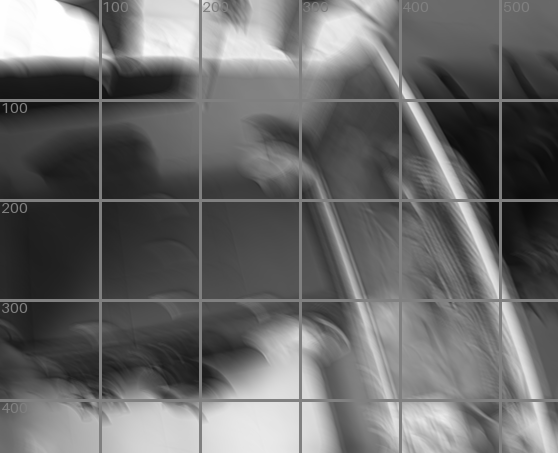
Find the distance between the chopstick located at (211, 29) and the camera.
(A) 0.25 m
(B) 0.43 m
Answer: A
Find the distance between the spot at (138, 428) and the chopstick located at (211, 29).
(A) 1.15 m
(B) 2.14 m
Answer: B
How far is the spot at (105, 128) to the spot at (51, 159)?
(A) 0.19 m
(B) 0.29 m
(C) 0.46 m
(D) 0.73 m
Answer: B
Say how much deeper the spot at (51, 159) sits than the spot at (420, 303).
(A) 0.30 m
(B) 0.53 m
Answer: A
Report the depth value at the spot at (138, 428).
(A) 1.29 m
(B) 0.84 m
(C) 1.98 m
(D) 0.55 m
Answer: C
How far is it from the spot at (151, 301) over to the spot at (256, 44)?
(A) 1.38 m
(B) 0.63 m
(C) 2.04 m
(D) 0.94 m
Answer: A
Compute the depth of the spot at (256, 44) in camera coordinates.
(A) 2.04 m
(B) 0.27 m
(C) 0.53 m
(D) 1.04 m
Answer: C
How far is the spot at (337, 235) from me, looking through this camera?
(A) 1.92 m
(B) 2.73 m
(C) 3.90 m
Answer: A
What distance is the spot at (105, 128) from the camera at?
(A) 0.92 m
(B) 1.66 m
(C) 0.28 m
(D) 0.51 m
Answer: B
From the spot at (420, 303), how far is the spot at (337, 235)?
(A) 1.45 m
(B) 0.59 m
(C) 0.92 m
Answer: B
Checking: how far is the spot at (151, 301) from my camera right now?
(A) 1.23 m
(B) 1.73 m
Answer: B
